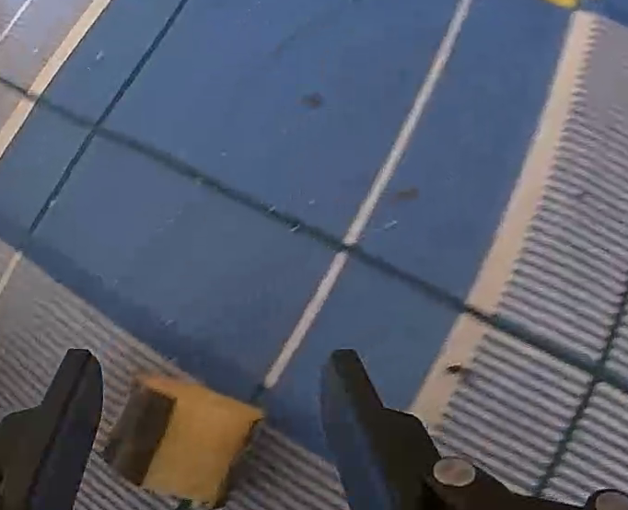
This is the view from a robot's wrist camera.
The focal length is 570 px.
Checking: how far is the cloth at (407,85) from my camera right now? Its depth is about 16.4cm.
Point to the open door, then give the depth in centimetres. This photo doesn't show any open door.
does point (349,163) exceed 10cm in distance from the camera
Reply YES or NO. YES.
